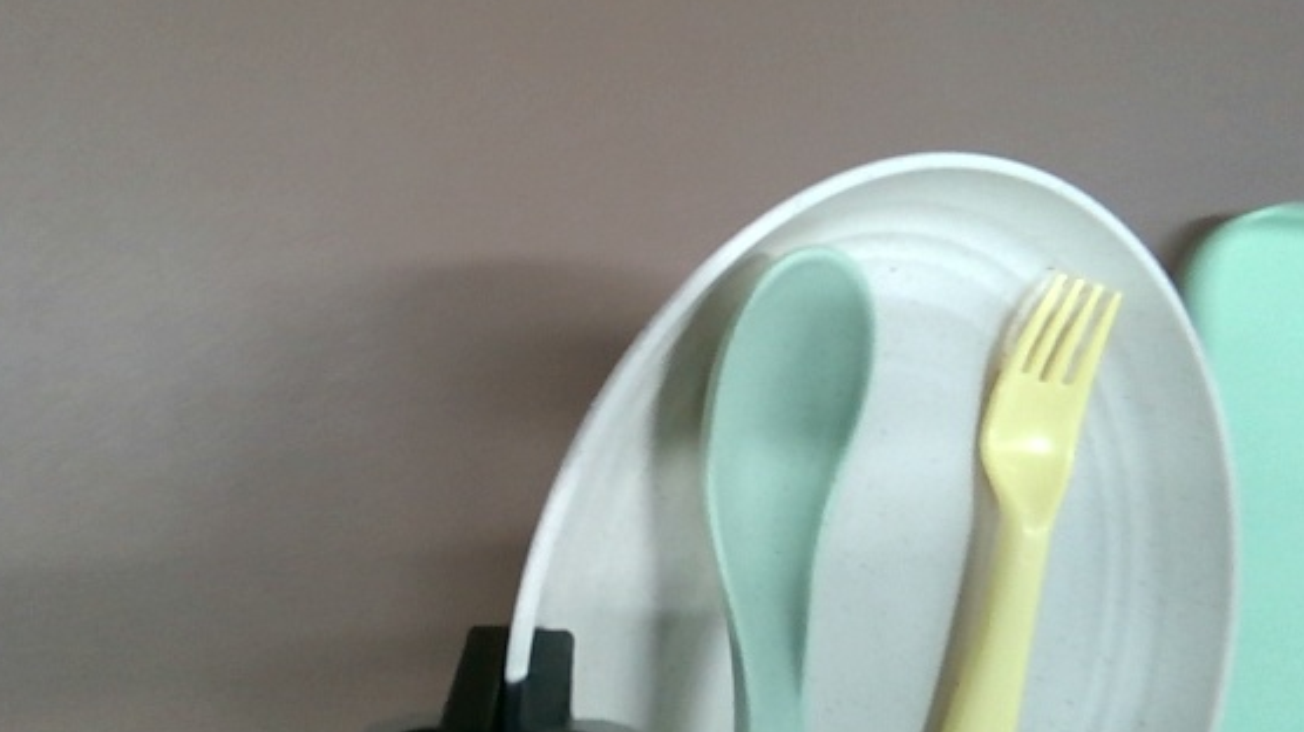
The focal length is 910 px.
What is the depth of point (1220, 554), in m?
0.211
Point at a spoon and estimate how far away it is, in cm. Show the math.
Position in the image: (789, 381)
Edge pixels: (736, 700), (811, 249)
Size in pixels = sqrt((811 - 736)^2 + (700 - 249)^2) = 457 px
True size: about 8.2 cm
Depth = focal length * true size / size in pixels = 910 * 8.2 / 457 = 16.3 cm
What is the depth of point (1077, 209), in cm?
17.8
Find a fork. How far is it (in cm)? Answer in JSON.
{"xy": [1033, 416], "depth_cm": 19.6}
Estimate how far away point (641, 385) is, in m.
0.158
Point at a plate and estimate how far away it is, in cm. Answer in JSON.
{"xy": [955, 235], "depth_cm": 18.1}
